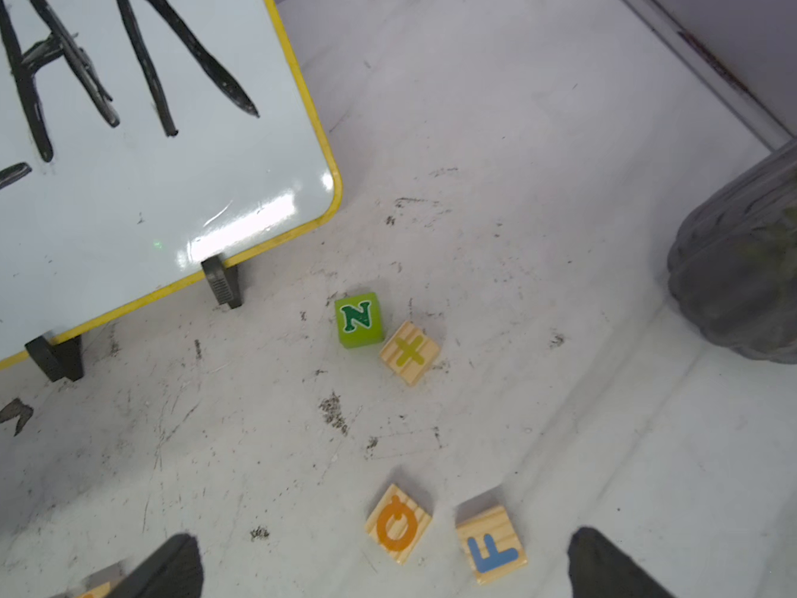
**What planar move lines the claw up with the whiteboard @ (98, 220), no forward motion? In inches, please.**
7.7 inches to the left, 1.0 inches up.

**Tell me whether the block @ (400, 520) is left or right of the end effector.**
Right.

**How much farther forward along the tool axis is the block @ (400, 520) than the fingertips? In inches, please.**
3.9 inches.

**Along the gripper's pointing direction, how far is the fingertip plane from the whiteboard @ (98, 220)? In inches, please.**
8.3 inches.

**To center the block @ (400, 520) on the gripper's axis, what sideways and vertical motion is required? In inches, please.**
0.4 inches to the right, 4.4 inches down.

